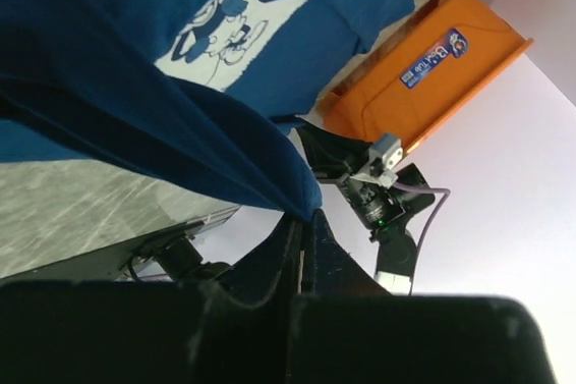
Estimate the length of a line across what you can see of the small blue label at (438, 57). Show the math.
Physical span: about 12.2 cm
Endpoints: (407, 87), (463, 36)
Span in pixels = sqrt((463 - 407)^2 + (87 - 36)^2) = 76 px
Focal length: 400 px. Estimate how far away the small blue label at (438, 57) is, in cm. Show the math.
Depth = focal length * physical span / span in pixels = 400 * 12.2 / 76 = 64.2 cm
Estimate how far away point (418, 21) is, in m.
0.691
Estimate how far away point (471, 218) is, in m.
0.891
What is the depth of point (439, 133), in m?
0.899
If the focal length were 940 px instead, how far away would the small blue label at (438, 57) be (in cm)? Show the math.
Depth = focal length * physical span / span in pixels = 940 * 12.2 / 76 = 150.9 cm
